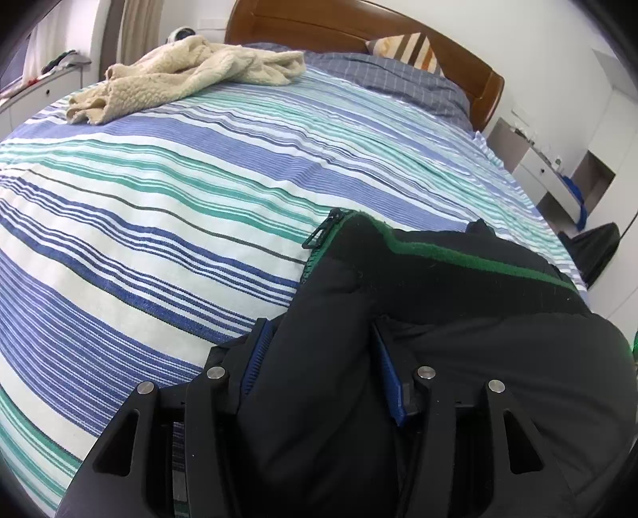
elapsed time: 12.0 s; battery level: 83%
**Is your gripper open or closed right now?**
It's open.

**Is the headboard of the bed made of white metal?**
No, it's brown and looks wooden.

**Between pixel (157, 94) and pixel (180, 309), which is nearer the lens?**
pixel (180, 309)

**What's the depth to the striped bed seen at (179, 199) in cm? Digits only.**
13.2

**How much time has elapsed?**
12.0 s

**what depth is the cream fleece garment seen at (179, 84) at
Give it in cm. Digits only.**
24.3

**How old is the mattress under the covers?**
I can't tell the mattress's age from a photo.

